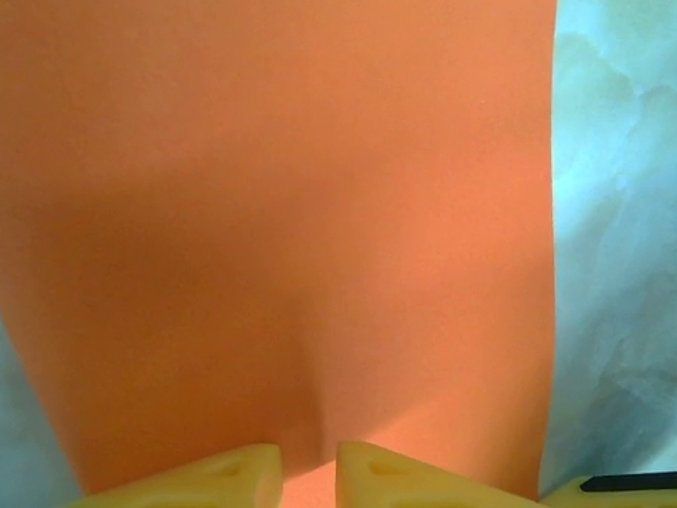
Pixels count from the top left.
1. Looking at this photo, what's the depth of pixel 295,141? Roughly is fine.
Around 7 centimetres.
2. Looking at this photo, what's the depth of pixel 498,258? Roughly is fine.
Around 11 centimetres.
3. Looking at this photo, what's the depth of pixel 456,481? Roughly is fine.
Around 7 centimetres.
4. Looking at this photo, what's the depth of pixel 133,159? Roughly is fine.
Around 6 centimetres.
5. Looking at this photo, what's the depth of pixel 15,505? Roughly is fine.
Around 7 centimetres.
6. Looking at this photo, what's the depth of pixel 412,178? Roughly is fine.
Around 9 centimetres.
